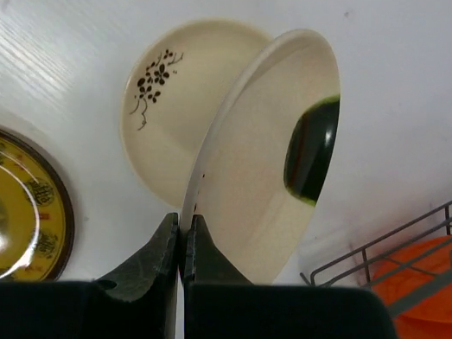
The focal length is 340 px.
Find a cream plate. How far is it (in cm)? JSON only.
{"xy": [180, 81], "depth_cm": 26.1}
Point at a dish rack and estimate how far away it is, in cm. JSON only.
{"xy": [443, 219], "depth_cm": 38.6}
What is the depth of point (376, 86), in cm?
32.2
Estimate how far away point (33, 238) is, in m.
0.253
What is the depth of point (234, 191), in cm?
18.3
